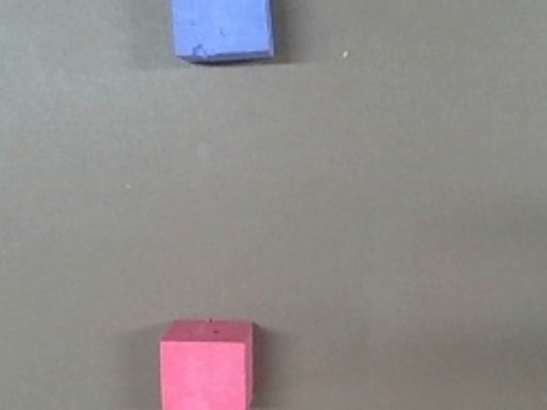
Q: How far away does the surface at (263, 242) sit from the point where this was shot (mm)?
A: 616 mm
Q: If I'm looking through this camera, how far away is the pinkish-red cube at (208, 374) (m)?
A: 0.569 m
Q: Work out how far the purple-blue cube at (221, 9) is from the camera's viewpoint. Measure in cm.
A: 54.4 cm
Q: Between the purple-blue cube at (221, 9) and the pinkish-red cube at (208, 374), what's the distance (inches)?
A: 9.6 in
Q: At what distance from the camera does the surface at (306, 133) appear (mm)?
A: 606 mm
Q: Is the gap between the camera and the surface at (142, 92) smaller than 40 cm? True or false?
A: false
